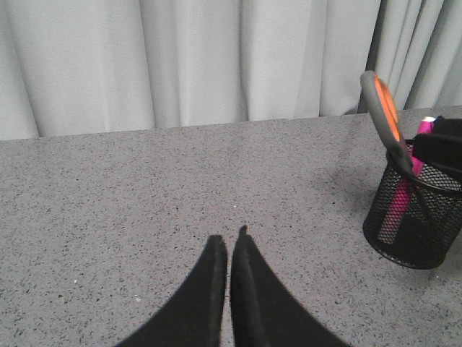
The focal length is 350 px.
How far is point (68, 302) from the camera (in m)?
0.292
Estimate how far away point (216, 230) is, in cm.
37.2
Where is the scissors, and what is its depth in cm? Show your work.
Position in the image: (377, 97)
Edge pixels: (369, 71), (402, 171)
Size in pixels = sqrt((402 - 369)**2 + (171 - 71)**2) = 105 px
True size ~ 9.3 cm
Distance = focal length * true size / size in pixels = 350 * 9.3 / 105 = 31.0 cm
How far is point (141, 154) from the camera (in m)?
0.481
